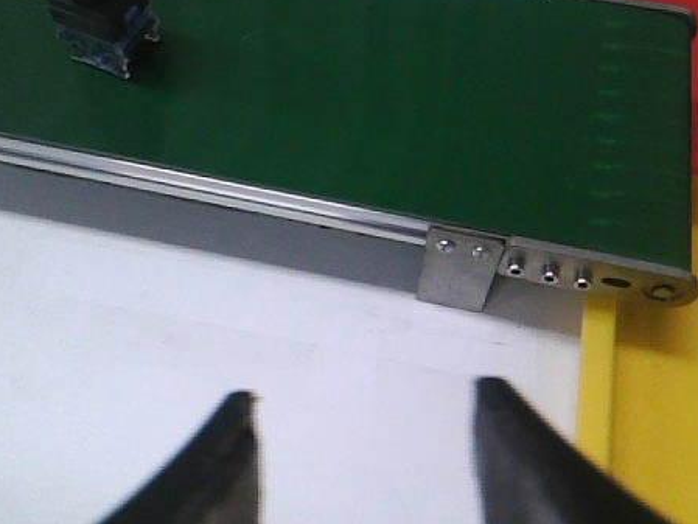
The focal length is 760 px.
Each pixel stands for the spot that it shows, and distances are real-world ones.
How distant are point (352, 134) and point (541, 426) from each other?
261mm

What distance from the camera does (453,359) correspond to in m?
0.368

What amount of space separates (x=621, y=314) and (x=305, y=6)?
21.9 cm

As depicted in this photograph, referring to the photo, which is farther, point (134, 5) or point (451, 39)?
point (451, 39)

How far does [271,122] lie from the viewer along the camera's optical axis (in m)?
0.348

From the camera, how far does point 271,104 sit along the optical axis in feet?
1.156

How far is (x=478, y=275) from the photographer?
0.345m

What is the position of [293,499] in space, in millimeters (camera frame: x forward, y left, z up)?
(336, 24, -103)

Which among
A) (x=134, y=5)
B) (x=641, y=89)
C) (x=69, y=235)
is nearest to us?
(x=134, y=5)

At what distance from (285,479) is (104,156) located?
0.162 meters

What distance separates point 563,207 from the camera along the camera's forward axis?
32.8cm

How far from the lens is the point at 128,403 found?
35.7 cm

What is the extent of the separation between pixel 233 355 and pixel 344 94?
0.441 feet

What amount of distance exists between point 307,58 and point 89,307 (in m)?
0.161

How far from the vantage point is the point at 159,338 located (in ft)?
1.221

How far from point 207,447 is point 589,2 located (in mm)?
359

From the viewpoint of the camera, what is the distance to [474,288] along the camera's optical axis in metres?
0.358

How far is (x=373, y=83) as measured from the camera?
35.9 centimetres

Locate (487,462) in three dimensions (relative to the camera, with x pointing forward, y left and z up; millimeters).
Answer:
(107, -19, -28)

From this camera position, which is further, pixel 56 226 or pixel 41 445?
pixel 56 226

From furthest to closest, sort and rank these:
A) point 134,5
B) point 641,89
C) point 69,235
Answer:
1. point 69,235
2. point 641,89
3. point 134,5

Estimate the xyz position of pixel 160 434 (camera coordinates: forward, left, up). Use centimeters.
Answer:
(35.0, 8.5, -7.7)

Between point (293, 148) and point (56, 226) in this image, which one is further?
point (56, 226)
